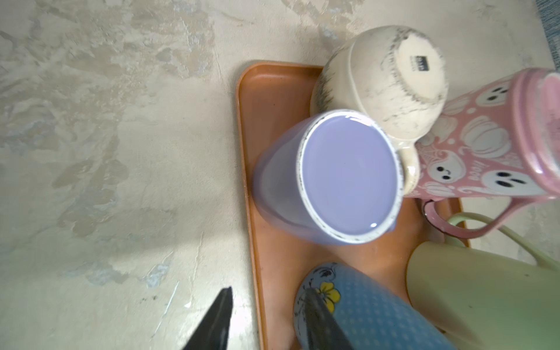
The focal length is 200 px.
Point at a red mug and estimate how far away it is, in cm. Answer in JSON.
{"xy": [488, 150], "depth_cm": 13.7}
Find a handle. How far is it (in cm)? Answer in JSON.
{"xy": [407, 153], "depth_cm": 15.9}
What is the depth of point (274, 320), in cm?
17.3
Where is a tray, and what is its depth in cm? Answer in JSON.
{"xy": [275, 85], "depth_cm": 20.4}
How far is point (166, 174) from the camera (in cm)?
16.8
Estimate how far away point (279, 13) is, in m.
0.22
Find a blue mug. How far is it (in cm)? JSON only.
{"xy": [378, 321], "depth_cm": 12.4}
